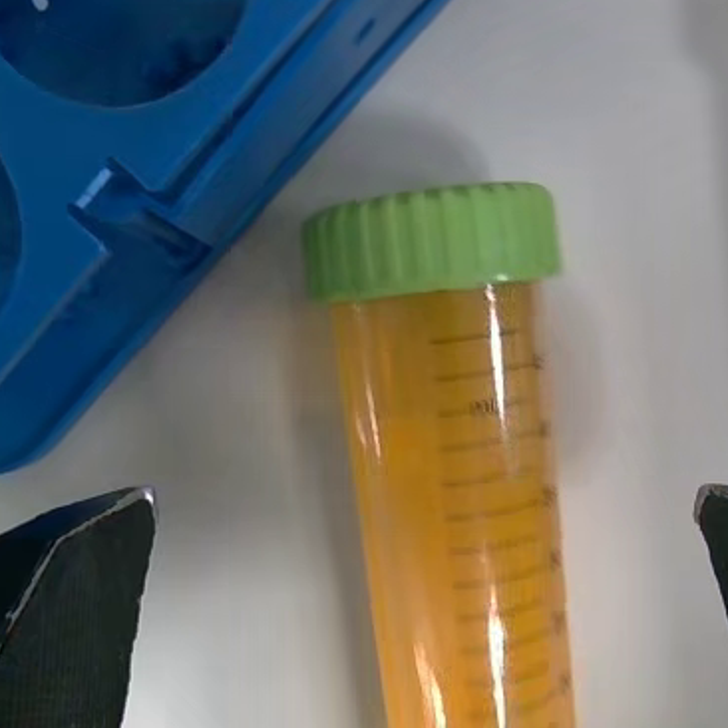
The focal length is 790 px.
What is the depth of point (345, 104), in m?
0.112
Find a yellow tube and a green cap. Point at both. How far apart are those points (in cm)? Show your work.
Yellow tube: at (466, 625), depth ≈ 11.2 cm
Green cap: at (430, 237), depth ≈ 10.2 cm
Gap in the image plane ≈ 5.3 cm
Depth gap = 11.2 − 10.2 = 1.0 cm
Distance = √(gap in the image plane² + depth gap²) = √(5.3² + 1.0²) = 5.4 cm
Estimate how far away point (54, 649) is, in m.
0.072
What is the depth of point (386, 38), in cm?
10.9
